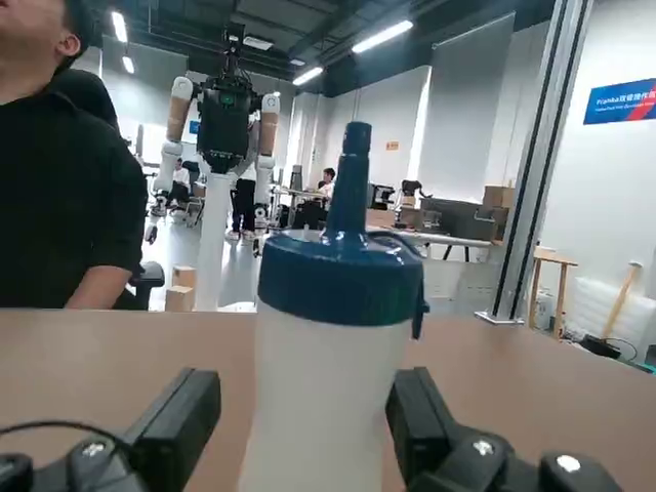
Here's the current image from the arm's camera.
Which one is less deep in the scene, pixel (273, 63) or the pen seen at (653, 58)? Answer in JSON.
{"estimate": null}
i need the depth for the black shirt seen at (62, 196)
In meters, please. Answer in JSON.
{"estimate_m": 0.8}
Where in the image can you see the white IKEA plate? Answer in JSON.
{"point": null}
